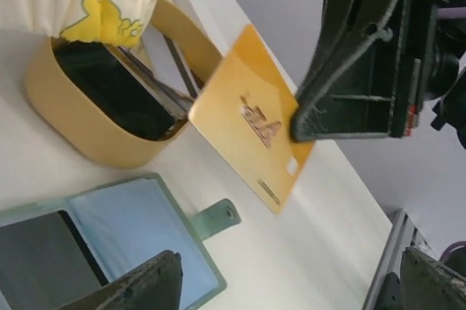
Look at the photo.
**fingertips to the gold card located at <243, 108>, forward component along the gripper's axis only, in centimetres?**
That'd be 7.1 centimetres.

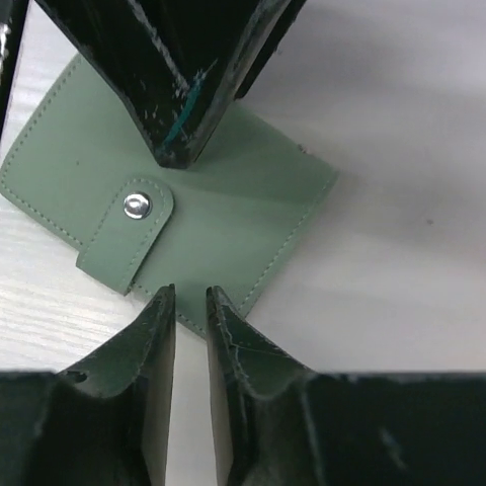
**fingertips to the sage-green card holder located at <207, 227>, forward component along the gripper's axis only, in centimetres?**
That'd be 2.0 centimetres.

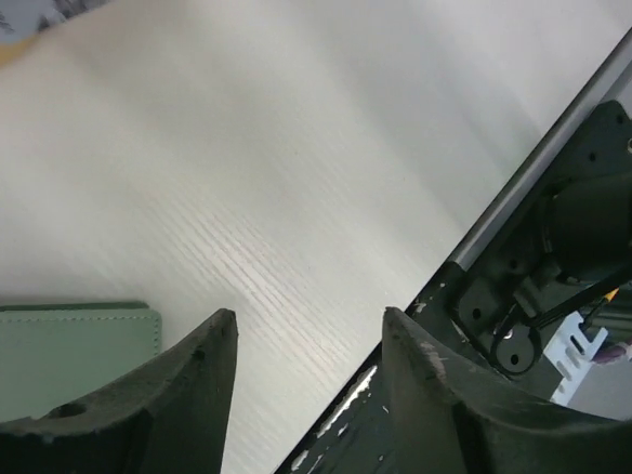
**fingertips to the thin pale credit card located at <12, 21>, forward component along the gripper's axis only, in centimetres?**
That'd be 3.8 centimetres.

